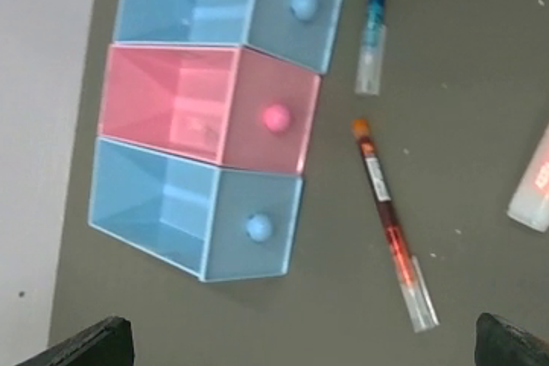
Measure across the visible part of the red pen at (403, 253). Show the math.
Physical size ≈ 14.2 cm
Endpoints: (360, 118), (427, 329)
Apparent size = √((427 − 360)² + (329 − 118)²) = 221 px
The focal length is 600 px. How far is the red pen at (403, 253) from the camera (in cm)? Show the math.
Distance from the camera = focal length × physical size ÷ apparent size = 600 × 14.2 ÷ 221 = 38.6 cm
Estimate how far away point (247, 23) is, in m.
0.358
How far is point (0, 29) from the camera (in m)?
0.590
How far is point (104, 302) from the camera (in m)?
0.615
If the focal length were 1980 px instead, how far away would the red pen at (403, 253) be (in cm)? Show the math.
Distance from the camera = focal length × physical size ÷ apparent size = 1980 × 14.2 ÷ 221 = 127.2 cm
